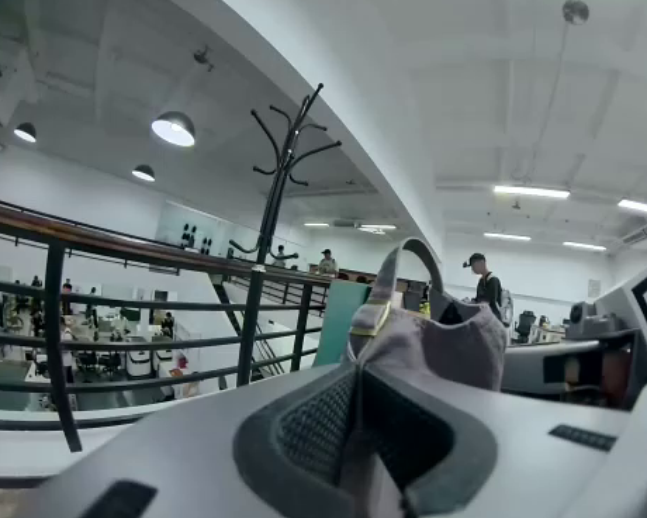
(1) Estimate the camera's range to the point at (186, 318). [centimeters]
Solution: About 452.5 cm.
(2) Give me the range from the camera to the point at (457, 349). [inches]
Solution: I'd estimate 4.3 in.
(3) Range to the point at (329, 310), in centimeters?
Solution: It's roughly 146.7 cm from the lens.
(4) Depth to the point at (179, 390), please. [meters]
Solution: Somewhere near 3.313 m.
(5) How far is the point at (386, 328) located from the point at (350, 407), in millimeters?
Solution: Roughly 47 mm in a straight line.
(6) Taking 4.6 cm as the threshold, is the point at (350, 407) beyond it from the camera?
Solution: yep
